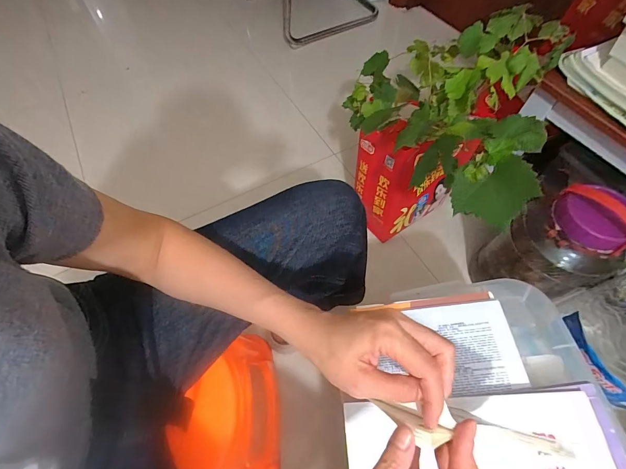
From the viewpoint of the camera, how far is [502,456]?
1.313 feet

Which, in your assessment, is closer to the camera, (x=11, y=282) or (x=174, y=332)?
(x=11, y=282)

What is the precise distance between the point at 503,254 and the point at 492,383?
43.8cm

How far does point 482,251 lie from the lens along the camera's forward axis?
841 mm

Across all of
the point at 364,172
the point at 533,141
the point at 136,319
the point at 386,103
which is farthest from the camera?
the point at 364,172

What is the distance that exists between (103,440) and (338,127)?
1.069 metres

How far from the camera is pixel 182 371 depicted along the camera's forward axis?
403 mm

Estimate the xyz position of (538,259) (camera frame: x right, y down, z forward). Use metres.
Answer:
(0.458, 0.049, 0.675)

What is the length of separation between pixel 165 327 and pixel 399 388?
0.287 m

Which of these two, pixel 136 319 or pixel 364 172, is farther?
pixel 364 172

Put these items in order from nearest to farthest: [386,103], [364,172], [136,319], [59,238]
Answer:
1. [59,238]
2. [136,319]
3. [386,103]
4. [364,172]

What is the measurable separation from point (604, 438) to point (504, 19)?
673 millimetres

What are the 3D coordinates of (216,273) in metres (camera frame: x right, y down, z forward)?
(-0.100, 0.040, 0.334)

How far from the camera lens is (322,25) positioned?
4.526 feet

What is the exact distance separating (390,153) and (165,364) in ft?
1.928

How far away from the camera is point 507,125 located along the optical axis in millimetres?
470

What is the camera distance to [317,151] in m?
1.105

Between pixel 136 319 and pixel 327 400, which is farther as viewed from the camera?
pixel 327 400

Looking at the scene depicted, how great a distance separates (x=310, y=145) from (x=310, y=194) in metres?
0.717

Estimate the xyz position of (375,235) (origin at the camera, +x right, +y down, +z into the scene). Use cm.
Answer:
(17.8, 0.1, 92.4)

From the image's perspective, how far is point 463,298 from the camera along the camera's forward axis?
1.645ft

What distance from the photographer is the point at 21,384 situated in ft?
0.608

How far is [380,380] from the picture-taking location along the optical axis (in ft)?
0.836
